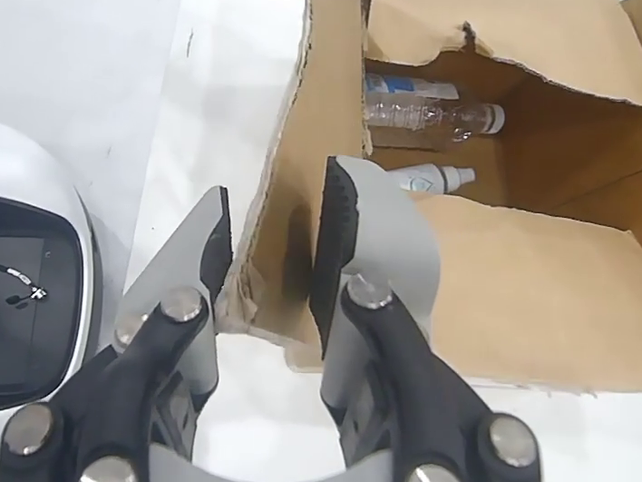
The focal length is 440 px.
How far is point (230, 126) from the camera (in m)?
0.417
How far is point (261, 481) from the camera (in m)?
0.319
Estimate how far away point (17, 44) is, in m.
1.053
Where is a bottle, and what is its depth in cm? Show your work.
Location: (408, 112)
Edges: (430, 149), (436, 82)
Size in the image = sqrt((436 - 430)^2 + (149 - 82)^2) = 67 px
Physical size: about 6.2 cm
Distance = focal length * physical size / size in the image = 440 * 6.2 / 67 = 40.7 cm
